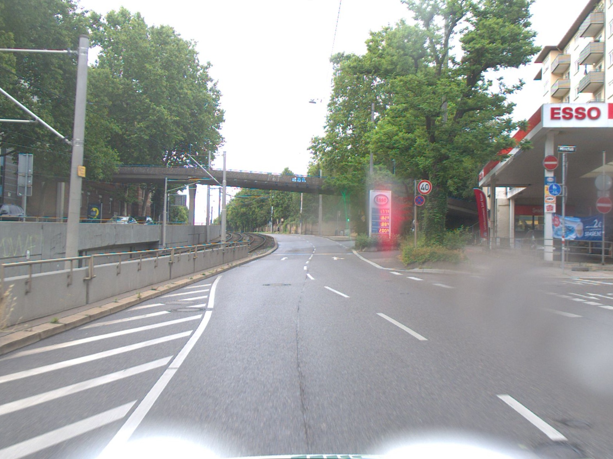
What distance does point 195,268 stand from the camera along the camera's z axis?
22.0 m

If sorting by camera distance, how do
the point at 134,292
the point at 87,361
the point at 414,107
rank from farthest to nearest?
1. the point at 414,107
2. the point at 134,292
3. the point at 87,361

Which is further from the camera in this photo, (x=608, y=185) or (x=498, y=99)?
(x=608, y=185)

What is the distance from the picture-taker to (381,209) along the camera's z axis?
50.9m

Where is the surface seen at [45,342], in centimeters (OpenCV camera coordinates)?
(-366, 151, 867)

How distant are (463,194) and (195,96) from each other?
1312 inches

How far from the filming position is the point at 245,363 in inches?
284

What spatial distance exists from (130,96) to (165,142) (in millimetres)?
7400

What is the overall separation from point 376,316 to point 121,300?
551cm

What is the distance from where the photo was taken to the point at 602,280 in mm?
18156

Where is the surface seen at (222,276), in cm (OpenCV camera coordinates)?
(-307, 163, 2251)

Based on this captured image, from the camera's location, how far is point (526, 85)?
25.8m

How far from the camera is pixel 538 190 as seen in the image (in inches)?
1857

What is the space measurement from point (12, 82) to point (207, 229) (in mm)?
36762

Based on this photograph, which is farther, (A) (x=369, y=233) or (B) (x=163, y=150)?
(B) (x=163, y=150)

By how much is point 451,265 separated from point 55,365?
17993 millimetres

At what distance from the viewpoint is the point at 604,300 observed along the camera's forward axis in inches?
510

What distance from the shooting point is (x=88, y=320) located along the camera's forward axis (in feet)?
34.3

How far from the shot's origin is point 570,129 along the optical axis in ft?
86.0

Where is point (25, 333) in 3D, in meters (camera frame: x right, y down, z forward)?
(-3.86, 1.37, 8.50)

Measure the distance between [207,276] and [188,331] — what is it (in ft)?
38.5

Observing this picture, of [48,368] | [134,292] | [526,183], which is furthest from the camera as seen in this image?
[526,183]

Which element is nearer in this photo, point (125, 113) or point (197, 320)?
point (197, 320)
